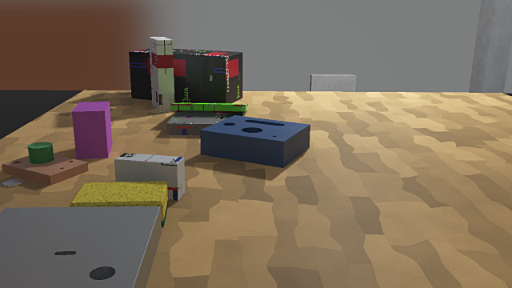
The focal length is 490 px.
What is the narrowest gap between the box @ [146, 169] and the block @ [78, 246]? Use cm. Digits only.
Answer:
7.5
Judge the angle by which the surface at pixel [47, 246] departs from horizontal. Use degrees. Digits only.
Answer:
0
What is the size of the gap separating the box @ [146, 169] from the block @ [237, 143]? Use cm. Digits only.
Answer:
13.1
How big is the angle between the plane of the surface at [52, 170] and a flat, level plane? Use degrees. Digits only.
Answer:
1
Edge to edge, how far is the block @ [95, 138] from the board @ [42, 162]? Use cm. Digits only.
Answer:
2.6
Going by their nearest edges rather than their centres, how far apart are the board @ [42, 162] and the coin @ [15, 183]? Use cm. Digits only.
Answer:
0.6
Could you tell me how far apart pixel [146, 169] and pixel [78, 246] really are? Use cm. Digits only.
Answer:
16.1
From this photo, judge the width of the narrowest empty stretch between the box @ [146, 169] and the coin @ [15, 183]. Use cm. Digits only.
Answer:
12.3
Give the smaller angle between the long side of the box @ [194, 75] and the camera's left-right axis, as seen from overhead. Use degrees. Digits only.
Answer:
19
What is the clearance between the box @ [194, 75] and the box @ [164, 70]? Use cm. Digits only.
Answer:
1.7
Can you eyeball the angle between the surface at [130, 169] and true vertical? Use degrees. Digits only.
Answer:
0
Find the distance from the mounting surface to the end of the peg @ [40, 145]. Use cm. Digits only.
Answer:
2.0
